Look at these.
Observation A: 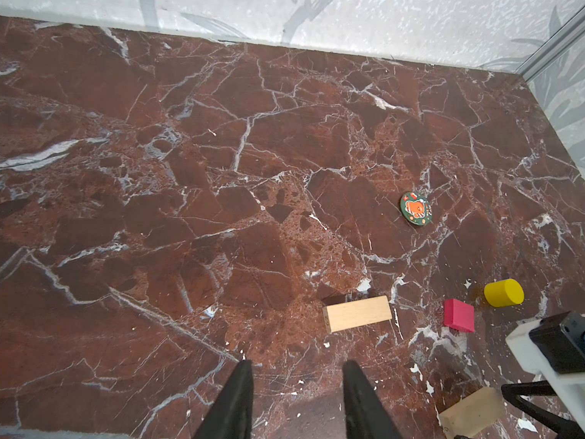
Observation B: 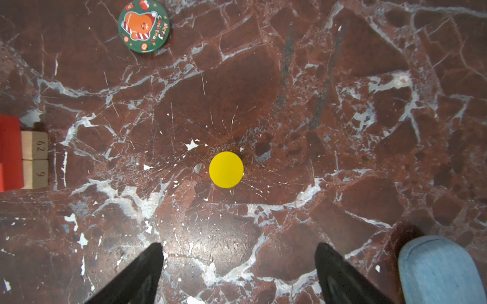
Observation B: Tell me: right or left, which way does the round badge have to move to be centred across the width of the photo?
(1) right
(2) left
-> 1
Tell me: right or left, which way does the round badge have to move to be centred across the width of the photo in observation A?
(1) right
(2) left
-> 2
